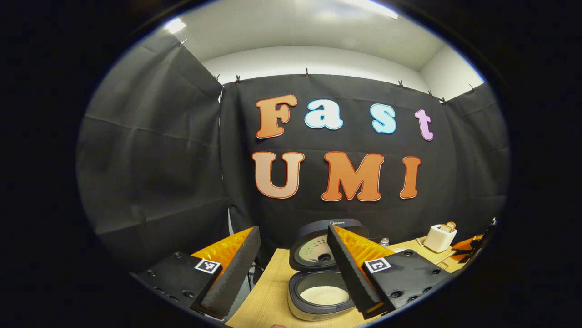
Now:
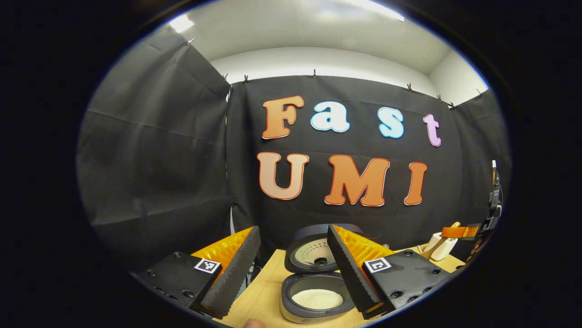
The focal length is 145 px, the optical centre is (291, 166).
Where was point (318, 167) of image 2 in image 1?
[314, 165]
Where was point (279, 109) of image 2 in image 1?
[273, 108]
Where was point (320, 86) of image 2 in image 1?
[312, 84]
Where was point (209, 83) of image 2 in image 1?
[201, 84]
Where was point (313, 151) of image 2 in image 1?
[307, 148]
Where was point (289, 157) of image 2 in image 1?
[284, 156]
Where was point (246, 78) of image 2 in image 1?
[238, 78]
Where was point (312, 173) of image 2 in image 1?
[308, 171]
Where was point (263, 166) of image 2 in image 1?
[258, 166]
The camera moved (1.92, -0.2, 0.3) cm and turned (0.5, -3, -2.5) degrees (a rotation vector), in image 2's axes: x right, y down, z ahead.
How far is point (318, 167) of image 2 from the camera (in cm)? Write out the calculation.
Match in image 1: (314, 165)
Lens distortion: small
Corrected for the turn = (314, 165) rotated by (-0.5, 3, 2.5) degrees = (322, 167)
Parallax in x = 322 - 318 = 4 px, too small to triangulate
Depth by eye ~ 79.8 cm
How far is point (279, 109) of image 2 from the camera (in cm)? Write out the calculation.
Match in image 1: (273, 108)
Lens distortion: too large to triangulate
Depth by eye ~ 88.2 cm
